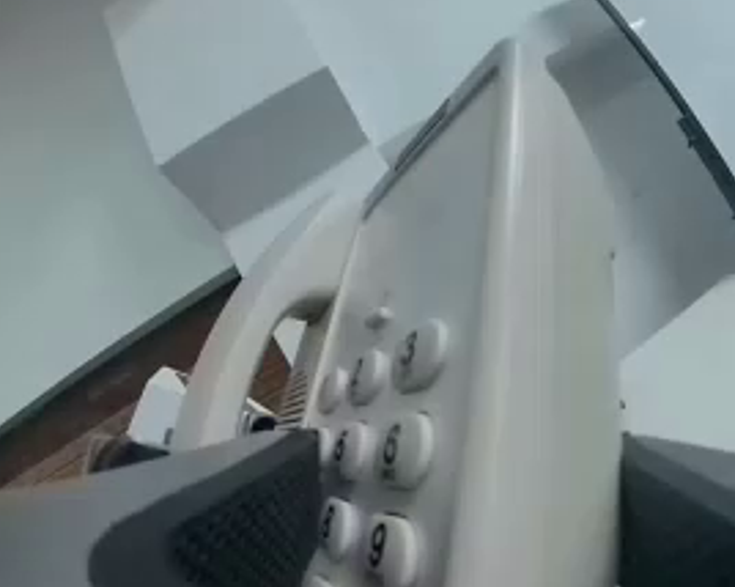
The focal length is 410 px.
Which is the more faraway one, the keypad at (374,500) or the spot at pixel (275,102)? Format: JSON Answer: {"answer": "spot at pixel (275,102)"}
How far is the spot at pixel (708,190) from me, looking through this camera? (Unit: cm) Format: JSON Answer: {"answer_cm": 91.5}
How far off is the spot at pixel (429,4) from whoever took this picture? (Unit: cm) Format: JSON Answer: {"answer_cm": 89.4}
